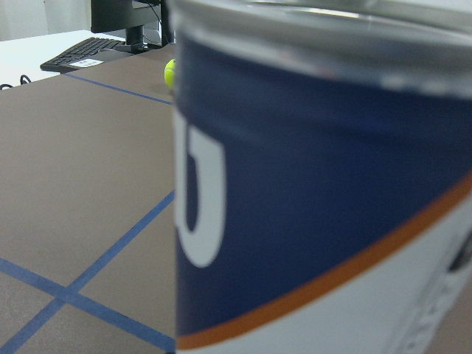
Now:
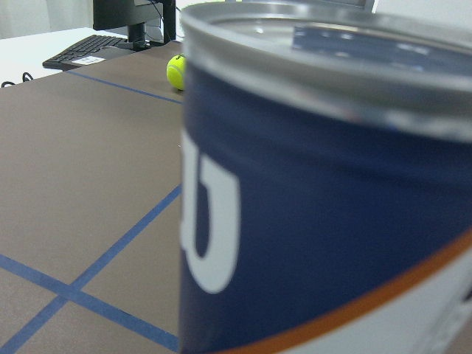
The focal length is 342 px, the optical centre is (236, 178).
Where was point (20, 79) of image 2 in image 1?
[18, 81]
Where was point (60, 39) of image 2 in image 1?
[58, 41]
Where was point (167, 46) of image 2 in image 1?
[164, 49]
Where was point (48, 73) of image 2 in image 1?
[45, 76]
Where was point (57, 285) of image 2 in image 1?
[54, 288]
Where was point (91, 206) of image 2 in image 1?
[89, 209]
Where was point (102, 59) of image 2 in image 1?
[100, 61]
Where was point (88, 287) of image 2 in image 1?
[86, 289]
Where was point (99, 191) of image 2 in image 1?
[96, 193]
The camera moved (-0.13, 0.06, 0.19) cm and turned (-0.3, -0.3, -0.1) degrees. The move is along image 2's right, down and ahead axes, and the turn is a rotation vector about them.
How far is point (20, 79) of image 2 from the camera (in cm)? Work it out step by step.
In image 1: (18, 81)
Lens distortion: small
Without the rotation = (18, 81) rotated by (0.3, 0.3, 0.1) degrees = (20, 79)
Disparity in x = 20 − 20 = 0 px, too small to triangulate
Estimated depth ≈ 89.7 cm
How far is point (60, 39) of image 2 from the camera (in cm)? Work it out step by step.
In image 1: (58, 41)
Lens distortion: small
Without the rotation = (58, 41) rotated by (0.3, 0.3, 0.1) degrees = (60, 39)
Disparity in x = 60 − 60 = 0 px, too small to triangulate
Estimated depth ≈ 130.6 cm
